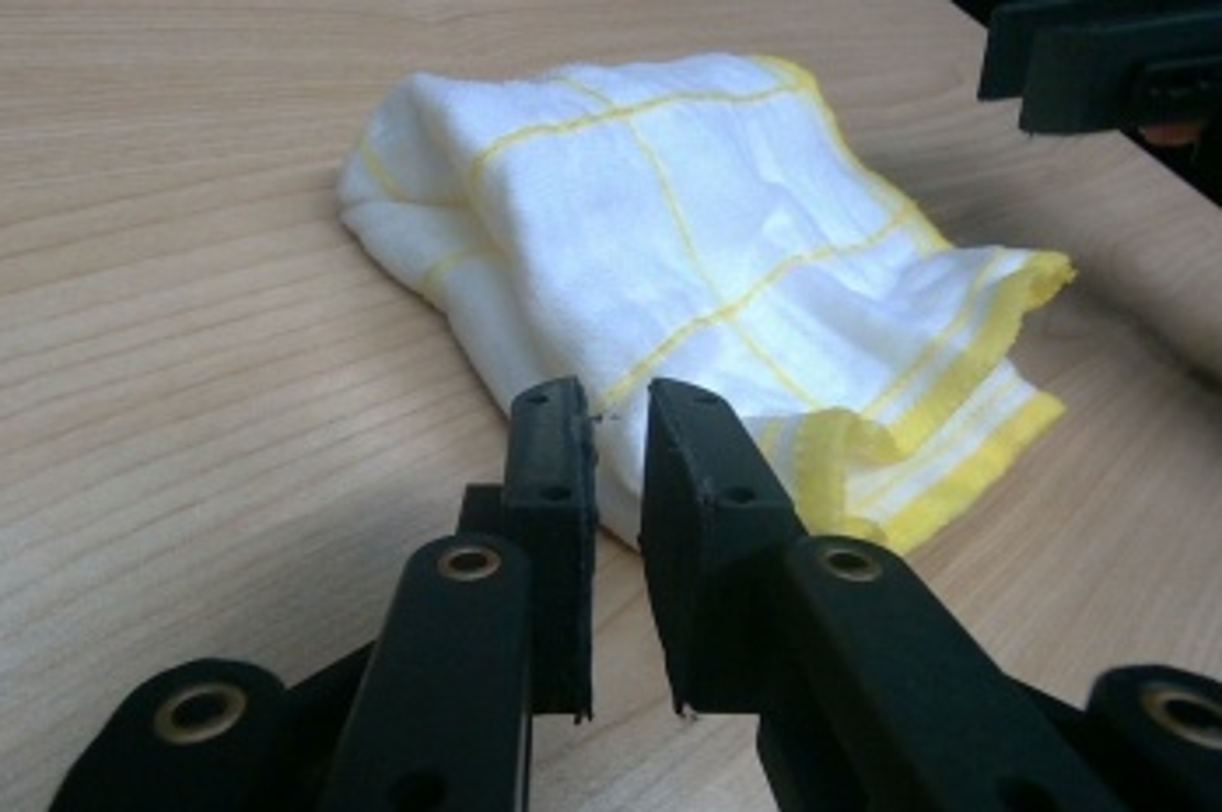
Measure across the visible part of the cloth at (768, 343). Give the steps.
Physical span ≈ 13.4 cm
Opposite edges: (407, 81), (976, 494)
Span in pixels = √((976 − 407)² + (494 − 81)²) = 703 px
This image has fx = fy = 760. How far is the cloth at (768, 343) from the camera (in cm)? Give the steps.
Distance = focal length × physical span ÷ span in pixels = 760 × 13.4 ÷ 703 = 14.5 cm
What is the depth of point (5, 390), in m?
0.119
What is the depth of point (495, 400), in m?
0.151
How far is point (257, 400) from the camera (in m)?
0.133
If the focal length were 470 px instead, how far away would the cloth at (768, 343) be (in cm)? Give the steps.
Distance = focal length × physical span ÷ span in pixels = 470 × 13.4 ÷ 703 = 9.0 cm
